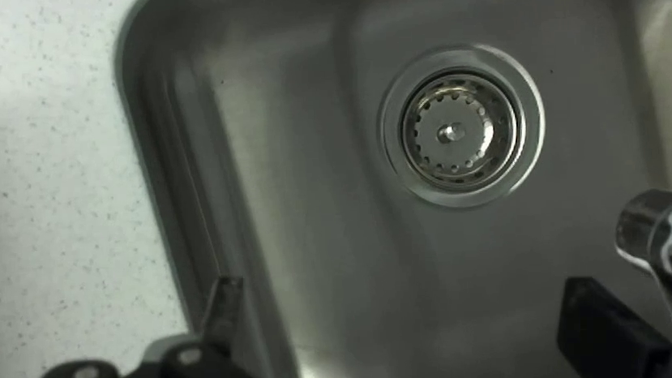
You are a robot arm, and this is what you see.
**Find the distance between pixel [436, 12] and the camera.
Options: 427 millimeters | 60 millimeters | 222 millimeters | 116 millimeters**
427 millimeters

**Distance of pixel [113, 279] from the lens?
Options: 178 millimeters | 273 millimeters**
273 millimeters

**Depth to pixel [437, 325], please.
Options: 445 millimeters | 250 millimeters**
445 millimeters

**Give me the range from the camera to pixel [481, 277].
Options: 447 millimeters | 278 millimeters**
447 millimeters

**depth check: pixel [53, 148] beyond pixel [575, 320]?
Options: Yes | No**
Yes

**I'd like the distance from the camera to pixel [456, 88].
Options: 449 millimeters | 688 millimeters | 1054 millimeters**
449 millimeters

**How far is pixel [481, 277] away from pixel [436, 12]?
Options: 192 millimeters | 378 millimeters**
192 millimeters

